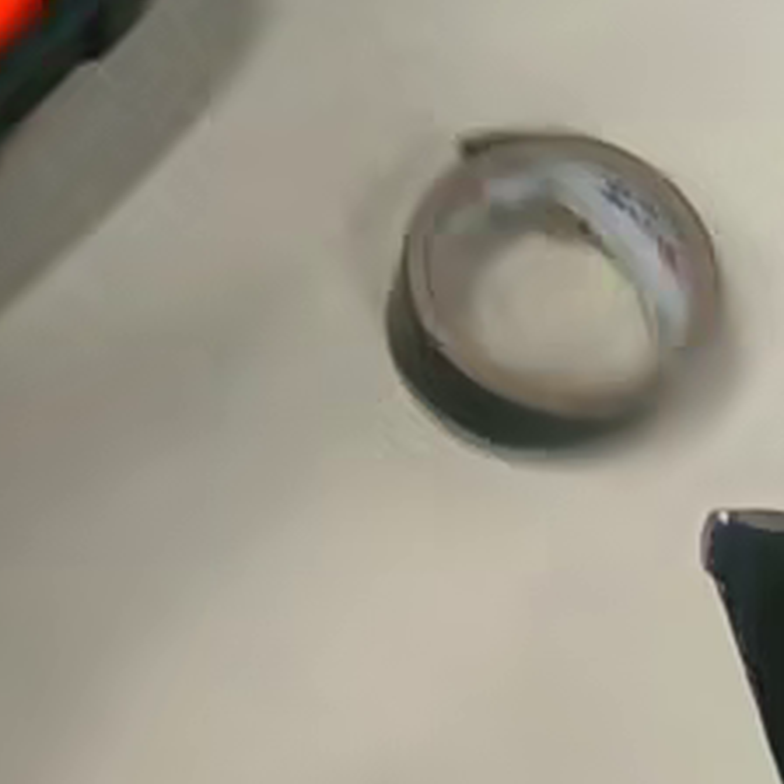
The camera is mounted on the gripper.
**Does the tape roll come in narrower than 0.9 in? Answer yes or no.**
No

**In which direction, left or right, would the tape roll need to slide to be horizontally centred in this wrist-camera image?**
Left

